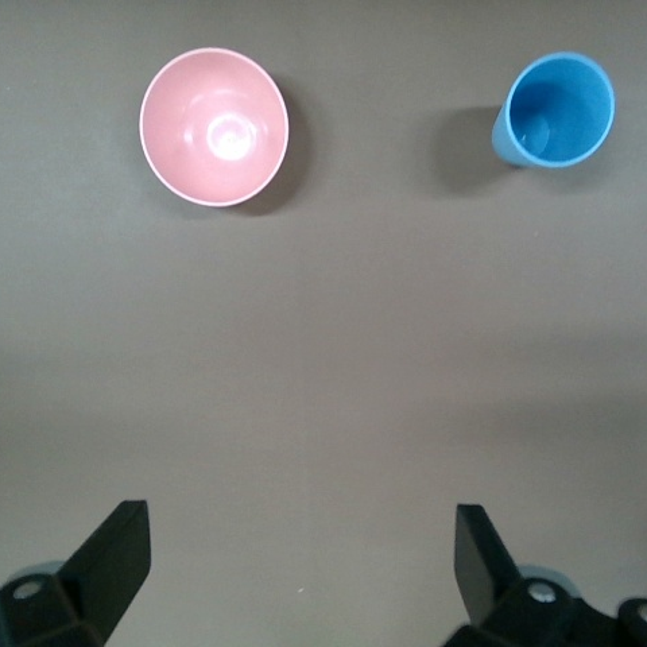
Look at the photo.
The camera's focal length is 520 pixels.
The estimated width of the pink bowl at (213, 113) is 13.4 centimetres.
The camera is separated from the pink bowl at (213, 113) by 50.1 centimetres.
